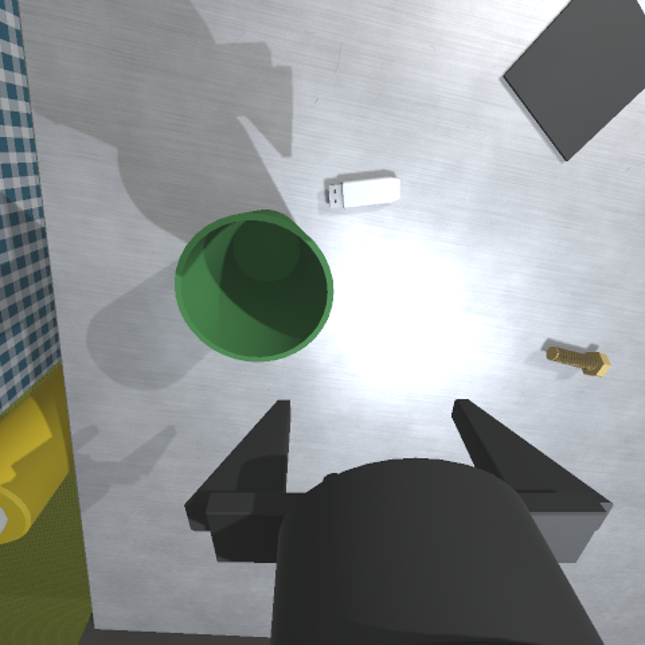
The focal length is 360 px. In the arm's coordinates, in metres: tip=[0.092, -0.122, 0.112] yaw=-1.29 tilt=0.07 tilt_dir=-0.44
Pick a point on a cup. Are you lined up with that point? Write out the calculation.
Cup: pixel (254, 286)
Spot straight below the gripper: (331, 279)
Offset right in the image ≈ -0.055 m
Offset up in the image ≈ 0.000 m
Image right, in the arm's axes = (cos(yaw), sin(yaw)) = (cos(-1.29), sin(-1.29)) = (0.277, -0.961)
Image up, in the arm's axes = (-sin(yaw), cos(yaw)) = (0.961, 0.277)
Move = offset right · image right + offset up · image up = -0.055 · (0.277, -0.961) + 0.000 · (0.961, 0.277) = (-0.015, 0.053) m
Target = tip + move = (0.092, -0.122) + (-0.015, 0.053) = (0.077, -0.069) m
Distance to move = √((-0.015)² + 0.053²) = 0.055 m
Lined up (within 0.02 m)? 0.055 ≥ 0.02, so no
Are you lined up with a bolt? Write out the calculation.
Bolt: pixel (587, 362)
Spot straight below the gripper: (331, 279)
Offset right in the image ≈ 0.206 m
Offset up in the image ≈ -0.071 m
Image right, in the arm's axes = (cos(yaw), sin(yaw)) = (cos(-1.29), sin(-1.29)) = (0.277, -0.961)
Image up, in the arm's axes = (-sin(yaw), cos(yaw)) = (0.961, 0.277)
Move = offset right · image right + offset up · image up = 0.206 · (0.277, -0.961) + (-0.071) · (0.961, 0.277) = (-0.011, -0.218) m
Target = tip + move = (0.092, -0.122) + (-0.011, -0.218) = (0.081, -0.340) m
Distance to move = √((-0.011)² + (-0.218)²) = 0.218 m
Lined up (within 0.02 m)? 0.218 ≥ 0.02, so no
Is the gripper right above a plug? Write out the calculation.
Plug: pixel (364, 192)
Spot straight below the gripper: (331, 279)
Offset right in the image ≈ 0.020 m
Offset up in the image ≈ 0.061 m
Image right, in the arm's axes = (cos(yaw), sin(yaw)) = (cos(-1.29), sin(-1.29)) = (0.277, -0.961)
Image up, in the arm's axes = (-sin(yaw), cos(yaw)) = (0.961, 0.277)
Move = offset right · image right + offset up · image up = 0.020 · (0.277, -0.961) + 0.061 · (0.961, 0.277) = (0.064, -0.002) m
Target = tip + move = (0.092, -0.122) + (0.064, -0.002) = (0.156, -0.124) m
Distance to move = √(0.064² + (-0.002)²) = 0.064 m
Lined up (within 0.02 m)? 0.064 ≥ 0.02, so no
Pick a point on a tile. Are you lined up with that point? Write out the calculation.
Tile: pixel (586, 69)
Spot straight below the gripper: (331, 279)
Offset right in the image ≈ 0.150 m
Offset up in the image ≈ 0.127 m
Image right, in the arm's axes = (cos(yaw), sin(yaw)) = (cos(-1.29), sin(-1.29)) = (0.277, -0.961)
Image up, in the arm's axes = (-sin(yaw), cos(yaw)) = (0.961, 0.277)
Move = offset right · image right + offset up · image up = 0.150 · (0.277, -0.961) + 0.127 · (0.961, 0.277) = (0.164, -0.109) m
Target = tip + move = (0.092, -0.122) + (0.164, -0.109) = (0.256, -0.231) m
Distance to move = √(0.164² + (-0.109)²) = 0.197 m
Lined up (within 0.02 m)? 0.197 ≥ 0.02, so no
